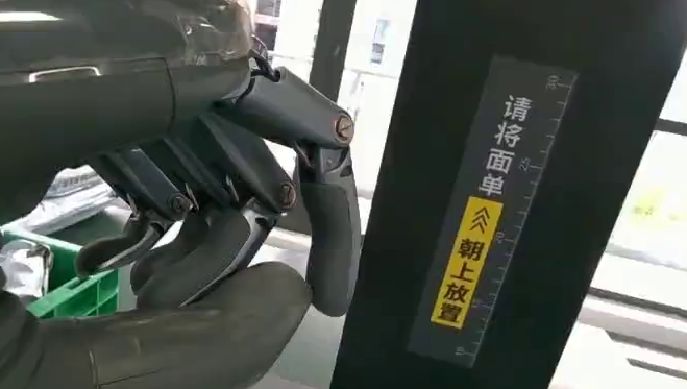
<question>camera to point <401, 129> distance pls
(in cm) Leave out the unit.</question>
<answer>26.5</answer>
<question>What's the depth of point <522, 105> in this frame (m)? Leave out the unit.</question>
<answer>0.251</answer>
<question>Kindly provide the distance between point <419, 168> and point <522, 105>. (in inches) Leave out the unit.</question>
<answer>2.5</answer>
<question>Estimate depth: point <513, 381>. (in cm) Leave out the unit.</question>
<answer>28.8</answer>
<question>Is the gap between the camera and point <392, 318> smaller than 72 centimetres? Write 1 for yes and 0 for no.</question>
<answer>1</answer>
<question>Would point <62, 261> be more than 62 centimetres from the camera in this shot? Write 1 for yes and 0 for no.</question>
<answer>0</answer>
